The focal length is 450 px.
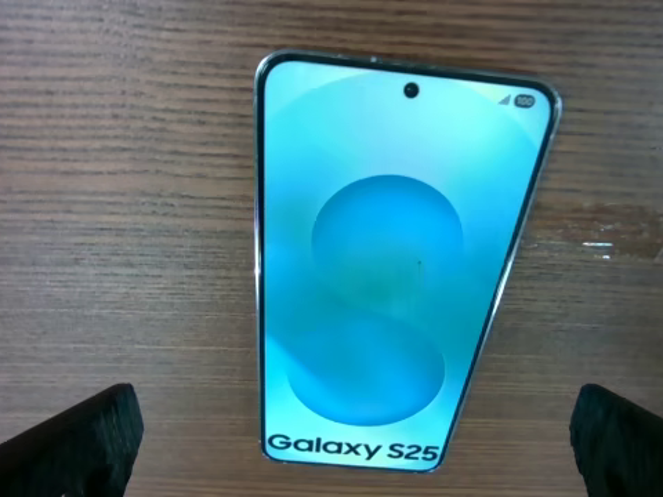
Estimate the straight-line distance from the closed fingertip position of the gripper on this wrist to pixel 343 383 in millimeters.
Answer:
56

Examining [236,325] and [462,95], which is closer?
[462,95]

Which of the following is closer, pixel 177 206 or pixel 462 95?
pixel 462 95

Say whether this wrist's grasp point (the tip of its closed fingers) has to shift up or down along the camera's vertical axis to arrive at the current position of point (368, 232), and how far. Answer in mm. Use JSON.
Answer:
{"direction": "up", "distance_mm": 38}

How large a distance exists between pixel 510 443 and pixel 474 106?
0.138 metres

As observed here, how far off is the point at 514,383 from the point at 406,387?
1.64 inches

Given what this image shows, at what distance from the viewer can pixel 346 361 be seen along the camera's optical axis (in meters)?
0.144

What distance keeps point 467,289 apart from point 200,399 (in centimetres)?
10.5

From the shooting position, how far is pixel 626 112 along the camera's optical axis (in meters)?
0.108

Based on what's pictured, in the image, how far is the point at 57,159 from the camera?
122 mm

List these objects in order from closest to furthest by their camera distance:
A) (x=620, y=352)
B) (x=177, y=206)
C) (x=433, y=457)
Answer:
(x=177, y=206) < (x=620, y=352) < (x=433, y=457)

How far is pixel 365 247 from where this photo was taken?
0.123 meters

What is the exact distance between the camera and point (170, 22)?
0.342ft

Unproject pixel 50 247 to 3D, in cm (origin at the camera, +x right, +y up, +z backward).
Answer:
(-8.2, 0.0, -13.6)

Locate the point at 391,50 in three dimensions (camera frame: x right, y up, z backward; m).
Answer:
(0.014, 0.047, -0.104)

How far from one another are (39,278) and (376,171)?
108mm

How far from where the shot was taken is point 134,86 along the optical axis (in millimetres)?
112

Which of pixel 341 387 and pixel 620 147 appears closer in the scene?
pixel 620 147

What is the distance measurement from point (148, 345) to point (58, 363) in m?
0.034

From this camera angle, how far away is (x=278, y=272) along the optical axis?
12.9 cm

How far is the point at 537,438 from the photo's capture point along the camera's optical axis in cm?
17.2

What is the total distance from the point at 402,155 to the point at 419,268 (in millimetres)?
33

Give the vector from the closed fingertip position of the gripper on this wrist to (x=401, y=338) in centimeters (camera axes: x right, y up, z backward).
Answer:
(1.6, 0.6, -4.3)

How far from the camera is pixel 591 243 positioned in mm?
127

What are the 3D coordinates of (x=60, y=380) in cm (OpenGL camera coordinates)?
(-9.6, -4.7, -16.4)

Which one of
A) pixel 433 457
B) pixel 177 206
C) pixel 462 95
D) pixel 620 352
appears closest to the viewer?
pixel 462 95

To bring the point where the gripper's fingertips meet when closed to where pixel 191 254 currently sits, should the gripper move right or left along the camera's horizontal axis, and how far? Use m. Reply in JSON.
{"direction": "left", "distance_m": 0.047}
